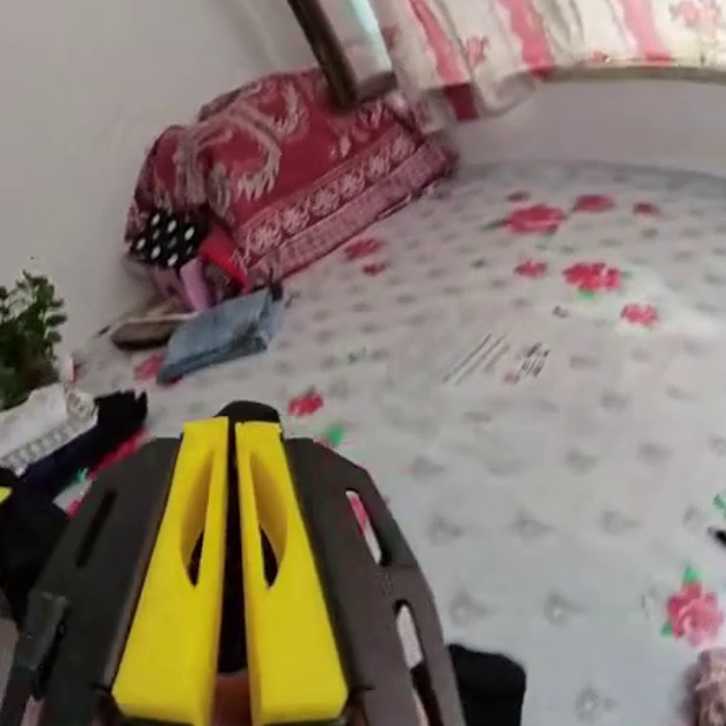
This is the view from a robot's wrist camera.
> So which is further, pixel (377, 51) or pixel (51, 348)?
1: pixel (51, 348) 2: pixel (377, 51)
2
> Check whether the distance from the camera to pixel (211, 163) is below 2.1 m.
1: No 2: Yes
2
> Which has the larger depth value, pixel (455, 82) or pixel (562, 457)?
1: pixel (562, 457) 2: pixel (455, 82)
2
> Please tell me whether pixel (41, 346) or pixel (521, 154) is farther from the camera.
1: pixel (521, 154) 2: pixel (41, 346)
1
